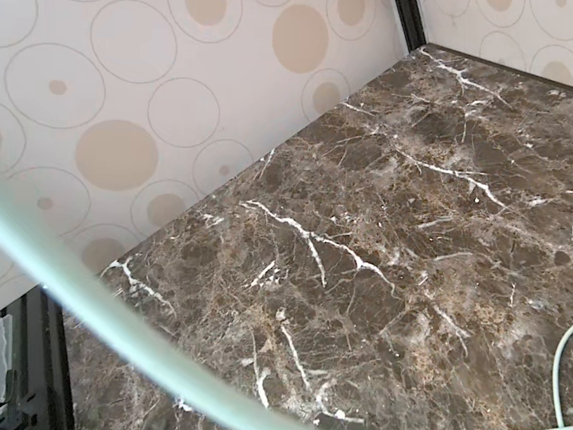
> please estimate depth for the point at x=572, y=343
about 315mm
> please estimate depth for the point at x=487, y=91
about 588mm
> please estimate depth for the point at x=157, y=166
about 756mm
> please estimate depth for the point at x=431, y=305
about 407mm
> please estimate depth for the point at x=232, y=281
about 571mm
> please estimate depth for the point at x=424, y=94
about 655mm
